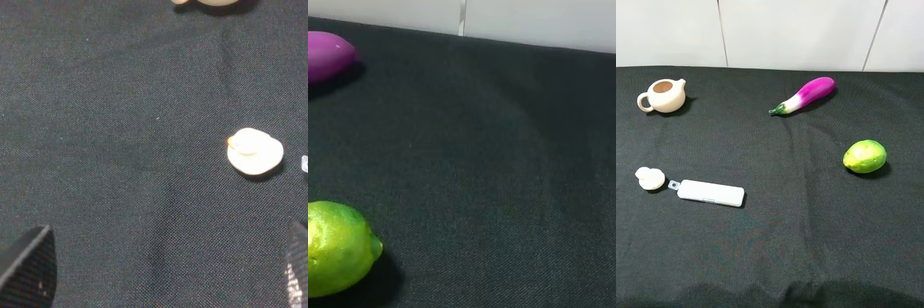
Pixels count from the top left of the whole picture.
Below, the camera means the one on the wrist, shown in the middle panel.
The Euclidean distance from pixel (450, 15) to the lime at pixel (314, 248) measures thirty-seven centimetres.
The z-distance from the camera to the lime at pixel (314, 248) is thirty-eight centimetres.
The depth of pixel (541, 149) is fifty-four centimetres.
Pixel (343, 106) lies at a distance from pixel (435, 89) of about nine centimetres.
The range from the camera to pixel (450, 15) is sixty-seven centimetres.
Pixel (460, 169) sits fifty-two centimetres from the camera.
